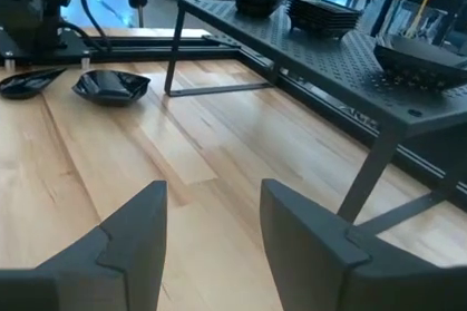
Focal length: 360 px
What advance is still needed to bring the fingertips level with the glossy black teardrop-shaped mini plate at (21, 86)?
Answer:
Along where the gripper points, the separation between its tips and the glossy black teardrop-shaped mini plate at (21, 86) is 13.7 inches.
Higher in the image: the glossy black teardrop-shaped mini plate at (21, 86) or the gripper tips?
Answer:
The glossy black teardrop-shaped mini plate at (21, 86) is higher in the image.
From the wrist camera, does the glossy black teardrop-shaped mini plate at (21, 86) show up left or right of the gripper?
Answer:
Aligning the TCP with the glossy black teardrop-shaped mini plate at (21, 86) requires a shift to the left.
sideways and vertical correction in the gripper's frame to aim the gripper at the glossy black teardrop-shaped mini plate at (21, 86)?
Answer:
The sideways and vertical offset from the gripper's axis to the glossy black teardrop-shaped mini plate at (21, 86) is 8.4 inches left and 1.9 inches down.
